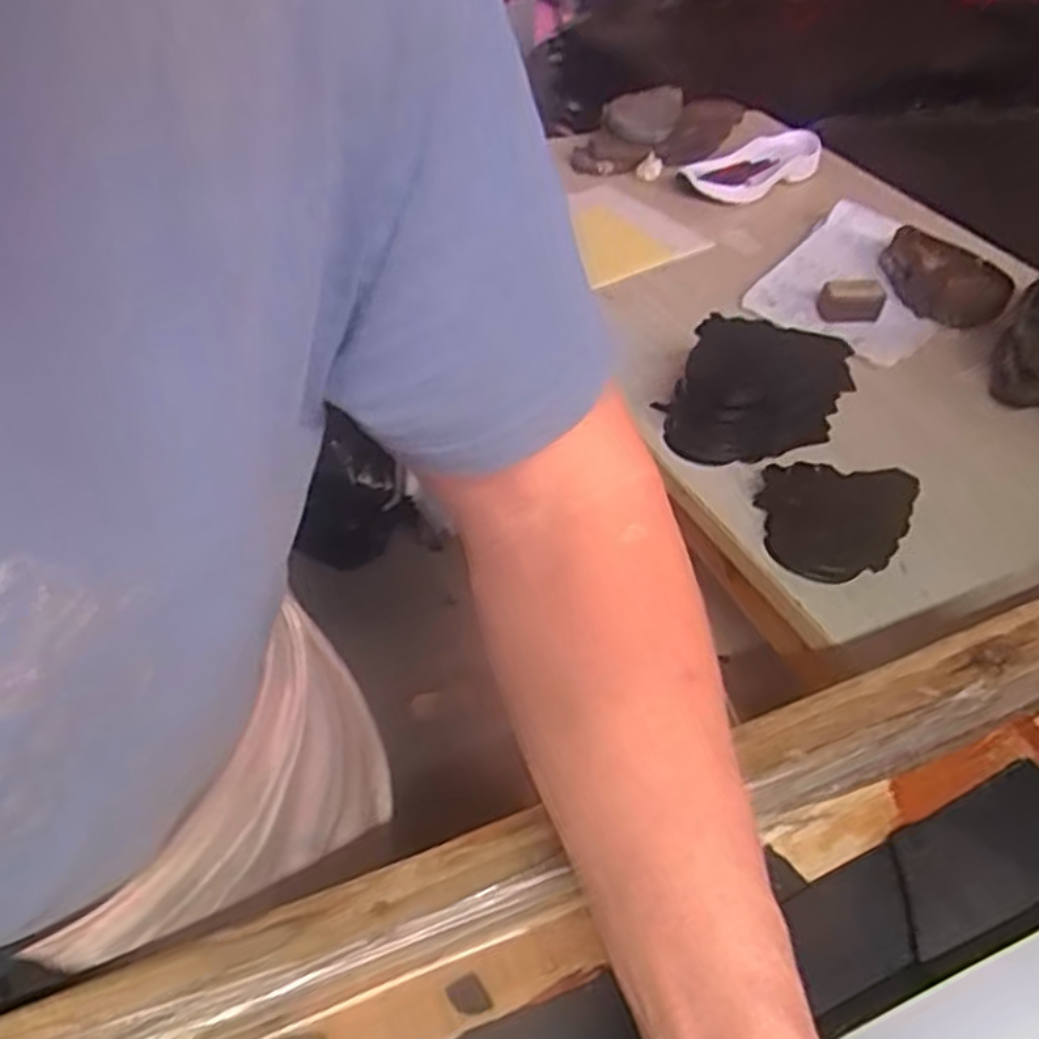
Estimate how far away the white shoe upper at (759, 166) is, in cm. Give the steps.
Edge pixels: (695, 193), (821, 143)
Real size: about 19.7 cm
Size in the image = sqrt((821 - 695)^2 + (193 - 143)^2) = 136 px
Focal length: about 870 px
Distance from the camera = focal length * real size / size in the image = 870 * 19.7 / 136 = 126.0 cm
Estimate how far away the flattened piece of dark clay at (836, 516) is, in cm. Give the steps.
Edge pixels: (754, 497), (918, 497)
Real size: about 14.5 cm
Size in the image = 918 - 754 = 164 px
Distance from the camera = focal length * real size / size in the image = 870 * 14.5 / 164 = 76.9 cm
